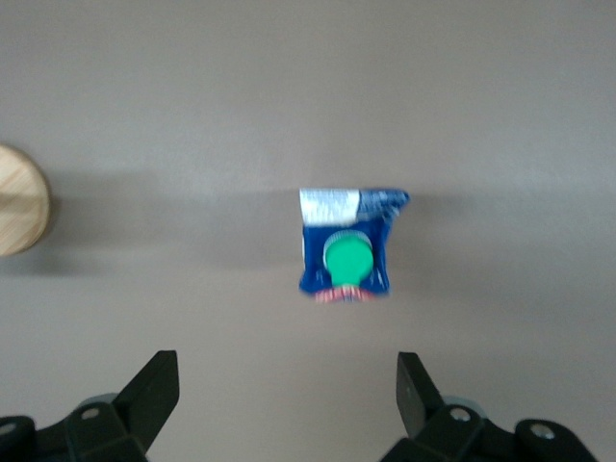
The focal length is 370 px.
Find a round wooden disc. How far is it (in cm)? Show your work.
Position in the image: (17, 200)
Edges: (25, 155), (25, 249)
Apparent size = 249 - 155 = 94 px
Actual size ≈ 10.9 cm
Depth = focal length × actual size / apparent size = 370 × 10.9 / 94 = 42.9 cm
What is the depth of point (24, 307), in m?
0.451
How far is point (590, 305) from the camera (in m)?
0.436
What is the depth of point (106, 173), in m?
0.429
